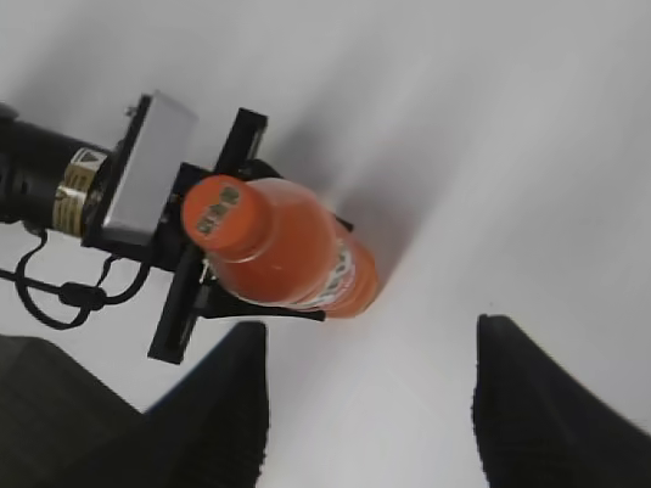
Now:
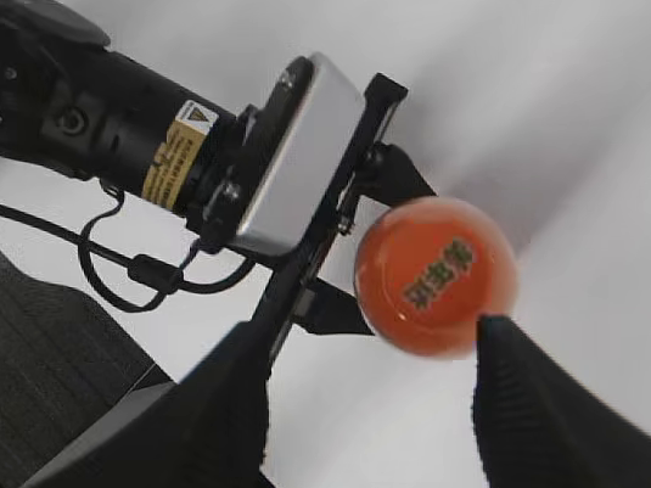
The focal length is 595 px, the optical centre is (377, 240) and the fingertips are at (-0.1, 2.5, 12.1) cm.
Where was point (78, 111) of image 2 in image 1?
out of view
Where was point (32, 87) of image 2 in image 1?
out of view
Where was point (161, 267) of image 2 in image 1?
[83, 289]
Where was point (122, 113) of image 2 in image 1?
[25, 163]
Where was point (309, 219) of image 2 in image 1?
[162, 209]
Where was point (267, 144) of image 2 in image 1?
[120, 158]
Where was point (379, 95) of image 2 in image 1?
[243, 123]
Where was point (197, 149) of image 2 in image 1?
[90, 182]
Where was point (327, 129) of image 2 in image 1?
[167, 142]
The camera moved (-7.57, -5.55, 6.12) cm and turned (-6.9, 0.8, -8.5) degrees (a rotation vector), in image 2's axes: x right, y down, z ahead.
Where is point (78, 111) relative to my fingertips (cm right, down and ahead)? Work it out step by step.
Same point in image 1: out of view, so can't triangulate
Depth: about 25.4 cm
Right of the camera: about -12.6 cm
Down from the camera: about -5.4 cm
Offset = (right, down, depth) - fingertips = (-12.6, -5.4, 25.4) - (-0.1, 2.5, 12.1) = (-12.5, -7.9, 13.3) cm
Would the fingertips close on that exact spot? no
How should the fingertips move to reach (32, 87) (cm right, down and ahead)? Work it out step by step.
Same point in image 1: out of view, so can't triangulate
Depth: about 24.4 cm
Right of the camera: about -14.0 cm
Down from the camera: about -6.2 cm
Offset = (right, down, depth) - fingertips = (-14.0, -6.2, 24.4) - (-0.1, 2.5, 12.1) = (-13.9, -8.7, 12.3) cm
Would the fingertips close on that exact spot? no
